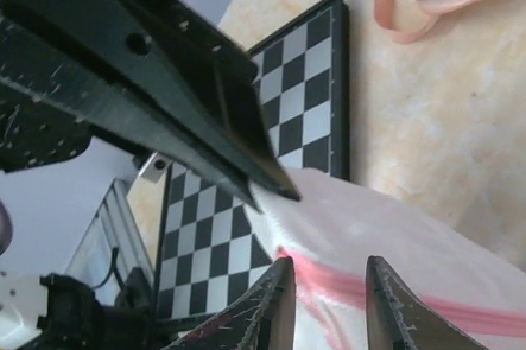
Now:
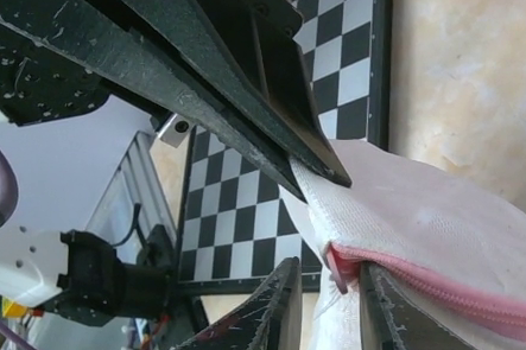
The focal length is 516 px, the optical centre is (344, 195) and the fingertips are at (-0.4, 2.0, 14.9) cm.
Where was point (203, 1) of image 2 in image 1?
[173, 57]
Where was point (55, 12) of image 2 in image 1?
[52, 72]
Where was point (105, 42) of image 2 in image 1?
[94, 94]
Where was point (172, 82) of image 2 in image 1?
[150, 124]
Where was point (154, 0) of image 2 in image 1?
[133, 59]
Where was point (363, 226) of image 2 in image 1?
[307, 232]
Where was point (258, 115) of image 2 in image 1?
[221, 146]
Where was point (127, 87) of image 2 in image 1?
[112, 130]
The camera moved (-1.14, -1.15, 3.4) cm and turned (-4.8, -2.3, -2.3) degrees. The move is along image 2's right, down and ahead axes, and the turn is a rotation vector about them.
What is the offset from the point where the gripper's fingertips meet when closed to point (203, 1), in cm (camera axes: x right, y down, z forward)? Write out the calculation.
Match in image 1: (173, 57)
Lens distortion: small
Corrected for the turn = (173, 57) rotated by (4.8, 2.3, 2.3) degrees = (198, 5)
Shift in x = 198 - 203 = -5 px, too small to triangulate
Estimated depth ≈ 16.7 cm
Right of the camera = (x - centre x) · depth / focal length = (203 - 344) · 16.7 / 516 = -4.6 cm
Down from the camera = (y - centre y) · depth / focal length = (1 - 195) · 16.7 / 516 = -6.3 cm
From the fingertips = (right, down, depth) - fingertips = (-4.6, -6.3, 16.7) - (-0.4, 2.0, 14.9) = (-4.2, -8.3, 1.8) cm
Between the fingers? no
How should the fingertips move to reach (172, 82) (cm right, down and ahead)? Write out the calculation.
Match in image 1: (150, 124)
Lens distortion: small
Corrected for the turn = (150, 124) rotated by (4.8, 2.3, 2.3) degrees = (174, 73)
Shift in y = 73 - 82 = -9 px, too small to triangulate
Estimated depth ≈ 15.4 cm
Right of the camera = (x - centre x) · depth / focal length = (172 - 344) · 15.4 / 516 = -5.1 cm
Down from the camera = (y - centre y) · depth / focal length = (82 - 195) · 15.4 / 516 = -3.4 cm
From the fingertips = (right, down, depth) - fingertips = (-5.1, -3.4, 15.4) - (-0.4, 2.0, 14.9) = (-4.7, -5.4, 0.5) cm
Between the fingers? no
